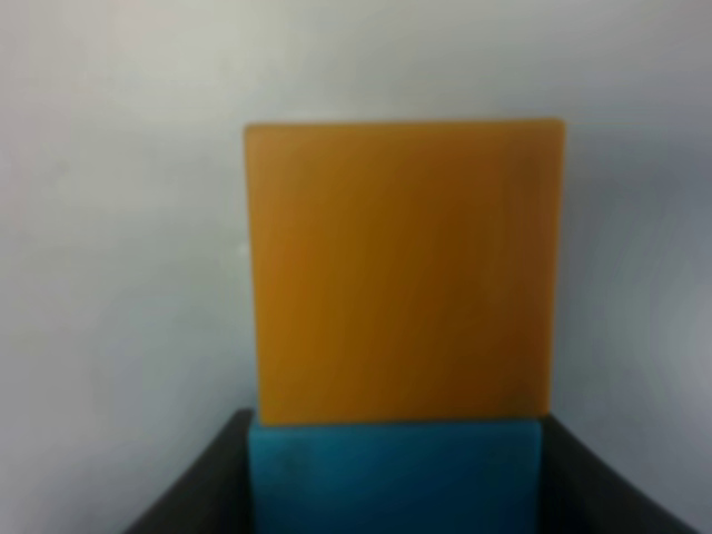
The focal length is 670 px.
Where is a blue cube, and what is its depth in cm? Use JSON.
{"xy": [396, 473], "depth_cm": 10.3}
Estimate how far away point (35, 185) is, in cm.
11.8
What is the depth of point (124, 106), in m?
0.115
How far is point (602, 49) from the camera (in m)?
0.116
